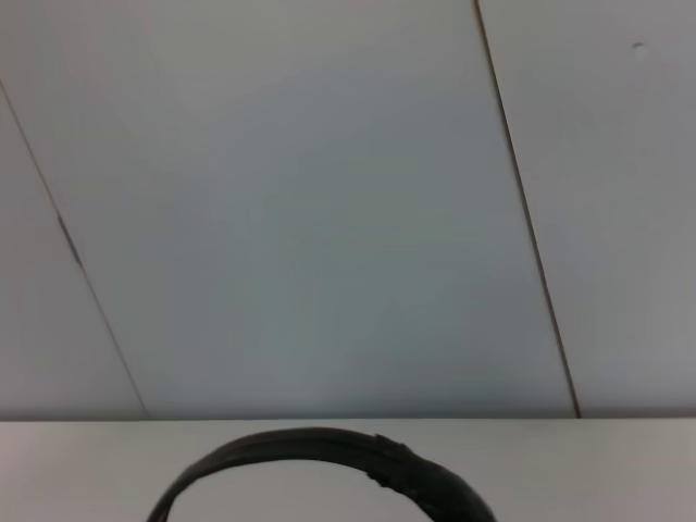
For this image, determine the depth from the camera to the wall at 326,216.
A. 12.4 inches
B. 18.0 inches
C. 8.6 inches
B. 18.0 inches
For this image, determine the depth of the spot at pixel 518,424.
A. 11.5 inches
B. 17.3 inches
B. 17.3 inches
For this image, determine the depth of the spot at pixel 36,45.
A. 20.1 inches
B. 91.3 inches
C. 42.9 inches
A. 20.1 inches
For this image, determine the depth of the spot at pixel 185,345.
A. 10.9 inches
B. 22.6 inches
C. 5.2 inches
B. 22.6 inches
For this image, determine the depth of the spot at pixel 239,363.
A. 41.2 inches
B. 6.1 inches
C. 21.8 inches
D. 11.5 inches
C. 21.8 inches
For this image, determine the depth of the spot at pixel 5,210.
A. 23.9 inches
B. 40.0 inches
A. 23.9 inches
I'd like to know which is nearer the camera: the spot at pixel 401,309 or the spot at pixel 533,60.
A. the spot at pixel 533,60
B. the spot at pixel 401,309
A. the spot at pixel 533,60
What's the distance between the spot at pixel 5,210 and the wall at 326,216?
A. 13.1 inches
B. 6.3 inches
A. 13.1 inches
